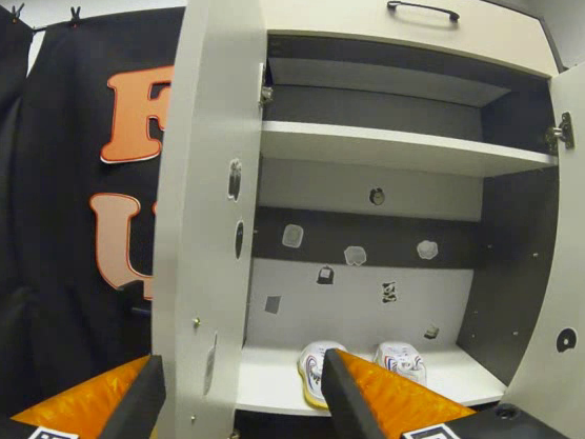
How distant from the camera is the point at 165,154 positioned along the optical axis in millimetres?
160

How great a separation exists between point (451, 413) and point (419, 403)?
1.4cm

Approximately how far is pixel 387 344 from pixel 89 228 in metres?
0.88

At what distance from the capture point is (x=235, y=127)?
10.44 inches

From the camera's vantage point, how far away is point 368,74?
0.63m

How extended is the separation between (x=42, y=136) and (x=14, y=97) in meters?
0.23

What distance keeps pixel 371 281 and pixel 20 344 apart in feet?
3.46

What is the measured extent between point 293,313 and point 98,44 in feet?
3.84

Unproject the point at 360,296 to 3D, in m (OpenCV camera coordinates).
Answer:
(0.163, 0.205, 0.767)

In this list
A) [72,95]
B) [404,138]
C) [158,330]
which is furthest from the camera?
[72,95]

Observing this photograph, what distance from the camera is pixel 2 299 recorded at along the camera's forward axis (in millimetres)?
708

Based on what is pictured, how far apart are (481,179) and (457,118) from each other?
18.4 centimetres

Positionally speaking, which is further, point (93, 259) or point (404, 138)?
point (93, 259)

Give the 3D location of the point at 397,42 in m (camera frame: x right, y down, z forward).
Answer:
(0.181, -0.318, 0.457)

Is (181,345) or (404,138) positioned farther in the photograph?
(404,138)

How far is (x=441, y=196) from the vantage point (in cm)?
76.5

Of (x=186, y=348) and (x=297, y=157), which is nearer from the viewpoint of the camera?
(x=186, y=348)

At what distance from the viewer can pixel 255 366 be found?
0.63 m

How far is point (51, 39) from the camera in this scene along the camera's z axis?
870mm

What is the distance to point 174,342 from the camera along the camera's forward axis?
162mm

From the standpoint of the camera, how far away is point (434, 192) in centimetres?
76.4

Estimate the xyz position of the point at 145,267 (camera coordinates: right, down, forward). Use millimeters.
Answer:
(-409, 160, 875)

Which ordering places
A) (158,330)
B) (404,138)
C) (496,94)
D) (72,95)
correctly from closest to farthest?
(158,330) < (404,138) < (496,94) < (72,95)
